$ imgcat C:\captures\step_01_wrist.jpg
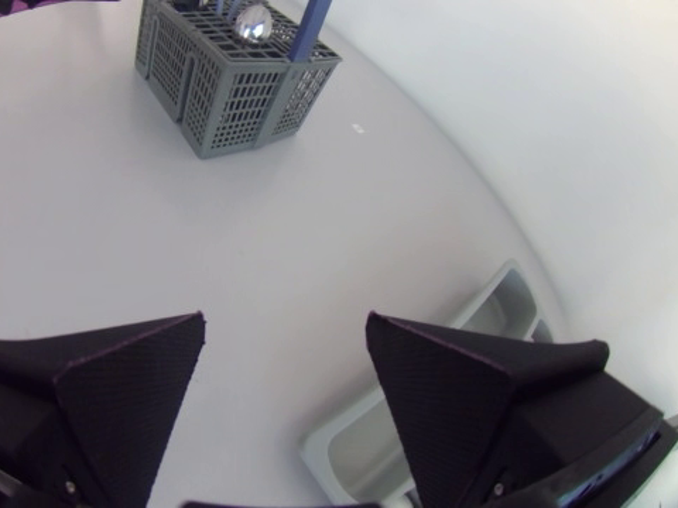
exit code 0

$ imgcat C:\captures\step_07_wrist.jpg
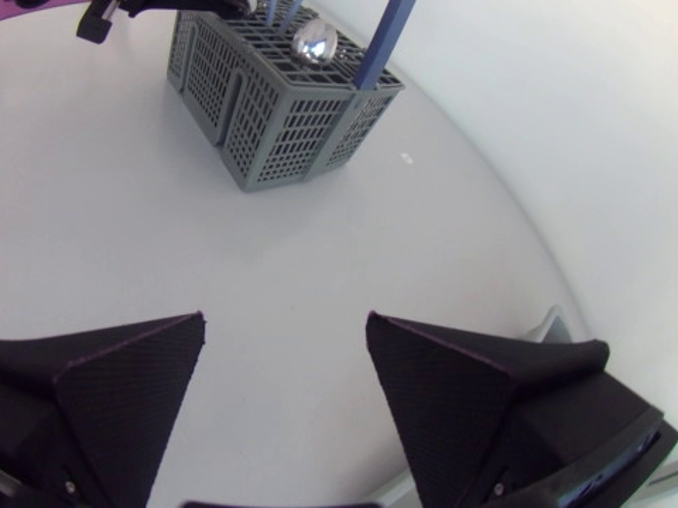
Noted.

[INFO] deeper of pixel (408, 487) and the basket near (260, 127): The basket near (260, 127)
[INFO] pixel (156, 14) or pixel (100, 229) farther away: Pixel (156, 14)
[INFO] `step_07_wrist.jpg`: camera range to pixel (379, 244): 12.7 in
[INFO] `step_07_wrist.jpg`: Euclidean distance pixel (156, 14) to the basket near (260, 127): 17.0 in
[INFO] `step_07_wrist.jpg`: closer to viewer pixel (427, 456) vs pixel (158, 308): Pixel (427, 456)
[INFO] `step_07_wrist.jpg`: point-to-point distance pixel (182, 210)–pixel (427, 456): 9.5 in
